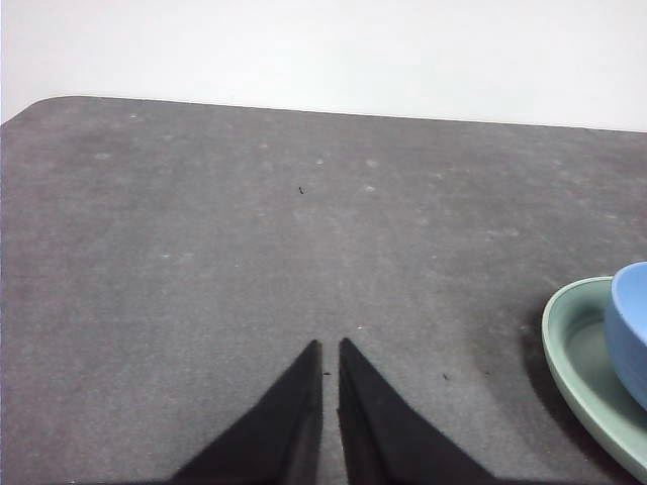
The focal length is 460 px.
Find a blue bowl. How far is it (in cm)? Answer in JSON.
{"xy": [631, 328], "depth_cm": 24.0}
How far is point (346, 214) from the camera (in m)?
0.441
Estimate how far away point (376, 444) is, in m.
0.074
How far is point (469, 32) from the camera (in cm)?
67.3
